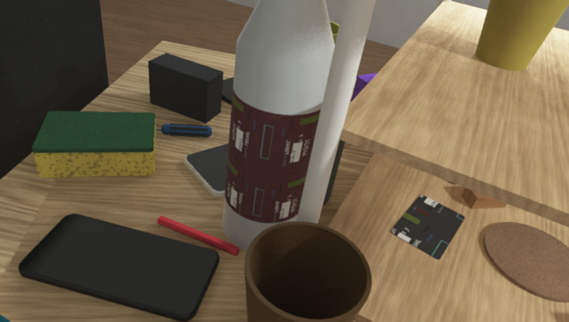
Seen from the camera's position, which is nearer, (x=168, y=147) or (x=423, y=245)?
(x=423, y=245)

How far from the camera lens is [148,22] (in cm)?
255.6

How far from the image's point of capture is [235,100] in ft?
1.07

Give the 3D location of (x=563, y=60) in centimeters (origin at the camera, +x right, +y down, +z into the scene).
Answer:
(30.5, -11.0, 46.1)

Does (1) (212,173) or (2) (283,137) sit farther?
(1) (212,173)

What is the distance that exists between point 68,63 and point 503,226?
0.69 metres

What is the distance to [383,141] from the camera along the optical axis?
265 millimetres

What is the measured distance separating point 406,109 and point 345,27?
0.331ft

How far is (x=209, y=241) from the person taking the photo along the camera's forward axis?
15.32 inches

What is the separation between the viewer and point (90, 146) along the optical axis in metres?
0.43

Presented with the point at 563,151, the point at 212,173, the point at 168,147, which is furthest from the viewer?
the point at 168,147

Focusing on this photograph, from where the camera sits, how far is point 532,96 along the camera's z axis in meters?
0.36

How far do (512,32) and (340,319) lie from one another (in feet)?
1.02

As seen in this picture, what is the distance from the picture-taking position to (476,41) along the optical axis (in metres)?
0.47

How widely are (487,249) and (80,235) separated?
388 millimetres

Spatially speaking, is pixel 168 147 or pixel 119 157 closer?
pixel 119 157

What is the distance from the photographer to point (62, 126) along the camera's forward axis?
448 mm

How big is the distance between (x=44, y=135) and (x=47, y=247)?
0.430 ft

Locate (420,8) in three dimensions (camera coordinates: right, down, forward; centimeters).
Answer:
(85.6, -96.2, 265.6)

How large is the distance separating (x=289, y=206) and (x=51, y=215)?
8.86 inches

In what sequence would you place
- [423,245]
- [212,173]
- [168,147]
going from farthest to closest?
1. [168,147]
2. [212,173]
3. [423,245]

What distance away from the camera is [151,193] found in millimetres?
439

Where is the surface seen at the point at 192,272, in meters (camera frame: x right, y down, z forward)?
(-0.078, 0.094, 0.356)
